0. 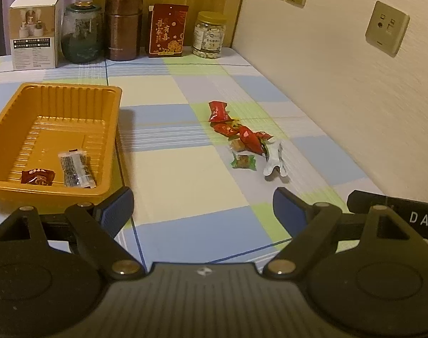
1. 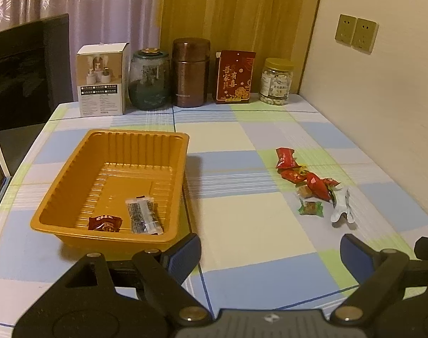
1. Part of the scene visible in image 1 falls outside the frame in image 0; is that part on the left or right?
Left.
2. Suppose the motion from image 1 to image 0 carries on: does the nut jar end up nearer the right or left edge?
Left.
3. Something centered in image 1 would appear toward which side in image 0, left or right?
Left.
